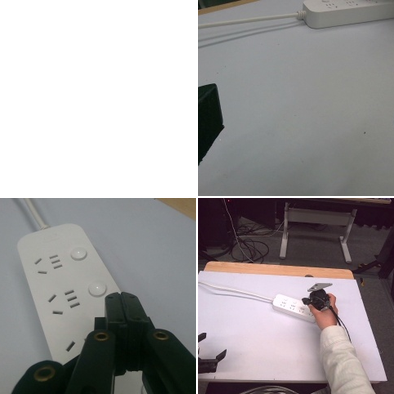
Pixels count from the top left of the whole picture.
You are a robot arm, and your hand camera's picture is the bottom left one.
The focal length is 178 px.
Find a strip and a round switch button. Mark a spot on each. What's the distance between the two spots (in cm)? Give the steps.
Strip: pixel (62, 287), depth: about 14.3 cm
Round switch button: pixel (97, 288), depth: about 14.3 cm
Difference in the image plane: about 2.8 cm
Depth difference = 14.3 - 14.3 = 0.0 cm
Distance = sqrt(difference in the image plane^2 + depth difference^2) = sqrt(2.8^2 + 0.0^2) = 2.8 cm
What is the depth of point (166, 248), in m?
0.21
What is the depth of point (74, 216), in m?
0.23
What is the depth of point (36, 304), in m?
0.14
